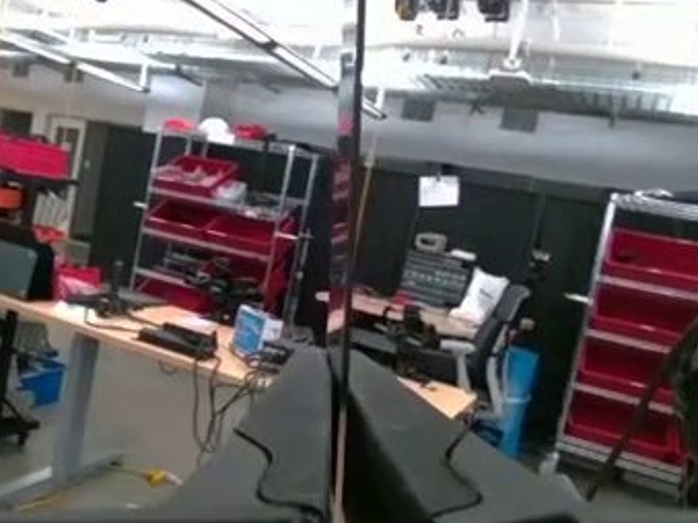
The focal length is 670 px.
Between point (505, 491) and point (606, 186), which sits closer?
point (505, 491)

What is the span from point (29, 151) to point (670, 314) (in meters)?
3.685

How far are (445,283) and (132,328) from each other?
9.796ft

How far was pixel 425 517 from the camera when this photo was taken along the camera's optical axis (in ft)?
0.202

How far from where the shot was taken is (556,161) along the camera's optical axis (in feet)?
16.397

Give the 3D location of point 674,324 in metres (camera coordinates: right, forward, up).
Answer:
(1.922, 4.213, -0.376)

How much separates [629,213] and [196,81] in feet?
11.660

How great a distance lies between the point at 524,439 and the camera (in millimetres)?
4332

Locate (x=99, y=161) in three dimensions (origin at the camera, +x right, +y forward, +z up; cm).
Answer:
(-219.1, 564.1, 87.9)

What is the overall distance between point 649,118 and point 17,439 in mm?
4491

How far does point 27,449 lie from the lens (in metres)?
2.897

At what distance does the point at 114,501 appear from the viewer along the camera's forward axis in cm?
260.6

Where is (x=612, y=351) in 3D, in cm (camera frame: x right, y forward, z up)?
(159.4, 428.2, -55.0)

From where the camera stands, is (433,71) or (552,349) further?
(433,71)

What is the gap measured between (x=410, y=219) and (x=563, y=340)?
4.643ft

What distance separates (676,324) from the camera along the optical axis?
4.208m

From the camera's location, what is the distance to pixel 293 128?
541.9 centimetres

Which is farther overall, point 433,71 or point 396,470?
point 433,71

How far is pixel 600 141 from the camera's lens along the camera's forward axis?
4951 mm

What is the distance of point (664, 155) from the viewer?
4802mm

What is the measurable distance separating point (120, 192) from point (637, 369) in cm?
413.0

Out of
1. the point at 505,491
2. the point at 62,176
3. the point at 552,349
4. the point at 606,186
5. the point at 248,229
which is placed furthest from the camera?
the point at 248,229

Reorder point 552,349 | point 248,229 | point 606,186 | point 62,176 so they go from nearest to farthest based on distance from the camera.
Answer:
point 62,176, point 552,349, point 606,186, point 248,229
